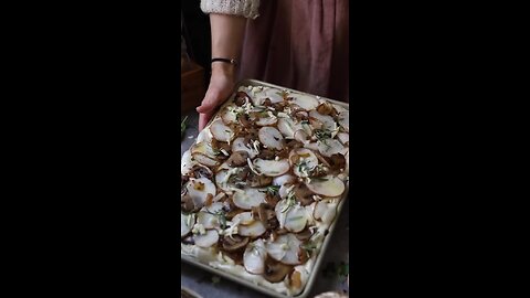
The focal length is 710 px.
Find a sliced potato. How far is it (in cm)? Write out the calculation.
Pixel: (327, 185)
Edges: (306, 184), (345, 187)
Size in pixels = √((345 - 306)² + (187 - 184)²) = 39 px
Physical size ≈ 6.0 cm
Distance from the camera = focal length × physical size / size in pixels = 710 × 6.0 / 39 = 109.2 cm
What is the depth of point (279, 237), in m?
1.045
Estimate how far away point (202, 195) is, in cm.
109.2
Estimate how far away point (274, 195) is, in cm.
109.7
